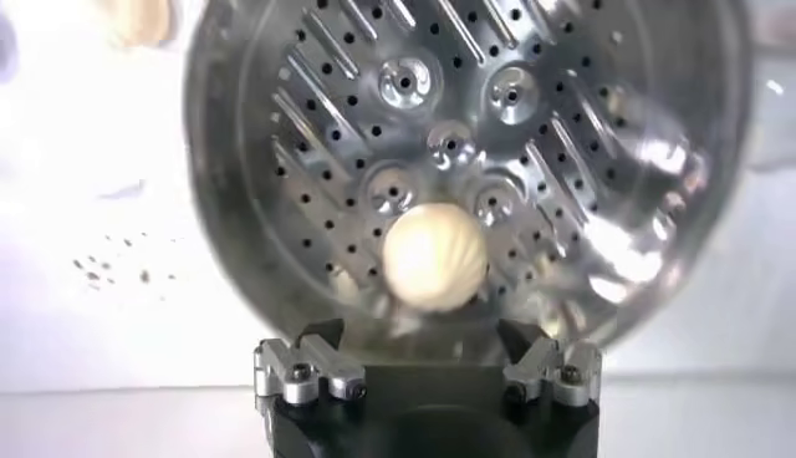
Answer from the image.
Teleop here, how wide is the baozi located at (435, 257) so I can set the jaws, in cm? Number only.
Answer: 7.0
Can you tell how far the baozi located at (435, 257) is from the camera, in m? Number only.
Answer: 0.258
